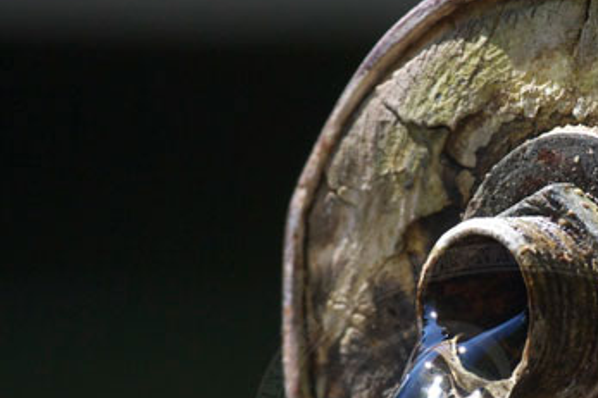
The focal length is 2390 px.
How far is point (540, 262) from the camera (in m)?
0.403
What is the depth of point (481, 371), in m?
0.434
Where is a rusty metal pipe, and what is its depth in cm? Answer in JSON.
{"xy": [555, 298], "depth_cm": 40.7}
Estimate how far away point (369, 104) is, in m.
0.470
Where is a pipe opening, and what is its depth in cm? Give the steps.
Position in the image: (478, 304)
Edge pixels: (459, 238), (500, 378)
Size in pixels = √((500 - 459)² + (378 - 238)²) = 146 px
Physical size ≈ 2.7 cm
Distance from the camera = focal length · physical size / size in pixels = 2390 · 2.7 / 146 = 44.2 cm
